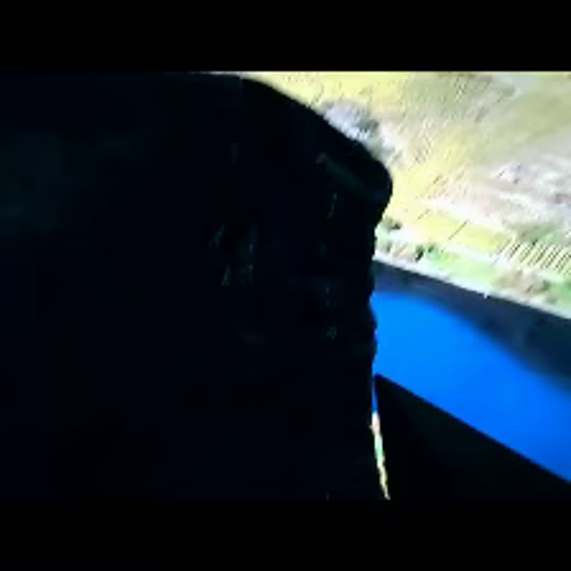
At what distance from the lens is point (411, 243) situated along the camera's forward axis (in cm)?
41.3

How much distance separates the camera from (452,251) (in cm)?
41.3

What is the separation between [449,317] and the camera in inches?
16.33

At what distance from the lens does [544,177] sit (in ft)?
1.36

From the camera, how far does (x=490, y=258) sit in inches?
16.27

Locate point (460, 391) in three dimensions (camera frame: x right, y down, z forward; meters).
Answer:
(0.150, 0.053, 0.414)

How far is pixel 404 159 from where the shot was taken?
0.41 metres

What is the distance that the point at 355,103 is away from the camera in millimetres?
417

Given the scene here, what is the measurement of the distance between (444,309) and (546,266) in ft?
0.26

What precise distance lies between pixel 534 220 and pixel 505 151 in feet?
0.17

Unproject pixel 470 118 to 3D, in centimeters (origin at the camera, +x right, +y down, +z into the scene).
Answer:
(15.7, -14.1, 41.6)

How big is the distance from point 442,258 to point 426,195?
4.6 centimetres

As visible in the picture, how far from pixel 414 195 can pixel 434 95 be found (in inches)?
2.89

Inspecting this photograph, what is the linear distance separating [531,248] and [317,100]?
18.5cm

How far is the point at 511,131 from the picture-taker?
41.6cm

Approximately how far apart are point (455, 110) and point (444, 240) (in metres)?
0.09

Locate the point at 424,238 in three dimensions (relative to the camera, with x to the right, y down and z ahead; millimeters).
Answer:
(124, -55, 413)

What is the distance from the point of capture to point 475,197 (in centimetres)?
41.4
